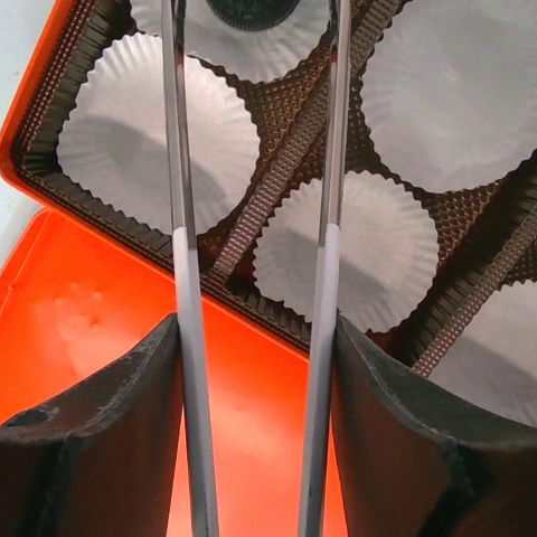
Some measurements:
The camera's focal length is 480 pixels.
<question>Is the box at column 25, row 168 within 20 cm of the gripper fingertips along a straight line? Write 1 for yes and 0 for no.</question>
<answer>1</answer>
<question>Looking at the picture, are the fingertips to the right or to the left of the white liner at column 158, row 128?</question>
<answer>Right</answer>
